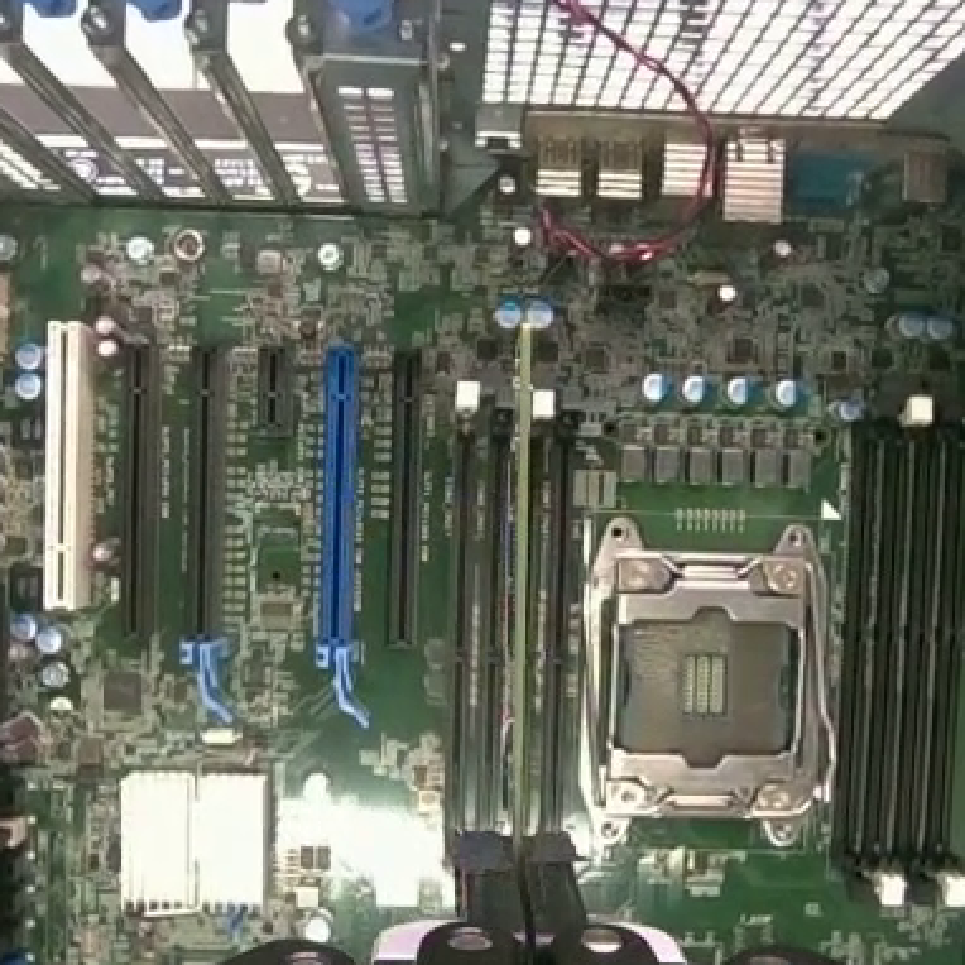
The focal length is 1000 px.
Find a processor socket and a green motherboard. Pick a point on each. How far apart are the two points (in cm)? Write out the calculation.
Processor socket: pixel (708, 721), depth ~ 31.3 cm
Green motherboard: pixel (319, 466), depth ~ 30.9 cm
Difference in the image plane ~ 14.6 cm
Depth difference = 31.3 - 30.9 = 0.4 cm
Total distance = sqrt(difference in the image plane**2 + depth difference**2) = sqrt(14.6**2 + 0.4**2) = 14.6 cm
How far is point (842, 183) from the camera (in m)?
0.303
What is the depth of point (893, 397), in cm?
29.8
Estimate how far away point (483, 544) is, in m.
0.310
